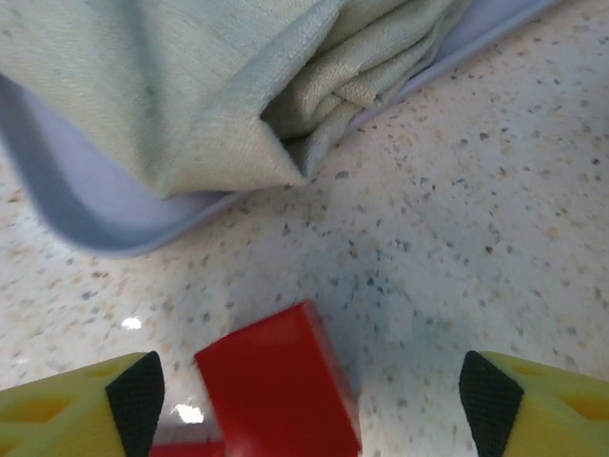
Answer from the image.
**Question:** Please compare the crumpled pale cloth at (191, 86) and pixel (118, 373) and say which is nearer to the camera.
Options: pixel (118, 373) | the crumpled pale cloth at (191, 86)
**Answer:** pixel (118, 373)

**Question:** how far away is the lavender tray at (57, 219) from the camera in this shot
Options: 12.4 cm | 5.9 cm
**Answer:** 12.4 cm

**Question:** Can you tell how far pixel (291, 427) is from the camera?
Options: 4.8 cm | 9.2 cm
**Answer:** 9.2 cm

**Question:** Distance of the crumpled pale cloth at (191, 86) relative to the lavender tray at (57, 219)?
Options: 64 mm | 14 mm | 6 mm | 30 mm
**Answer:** 64 mm

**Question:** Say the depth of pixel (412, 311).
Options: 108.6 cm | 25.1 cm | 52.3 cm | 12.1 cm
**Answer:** 12.1 cm

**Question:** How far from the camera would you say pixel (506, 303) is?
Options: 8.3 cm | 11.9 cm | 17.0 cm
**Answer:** 11.9 cm

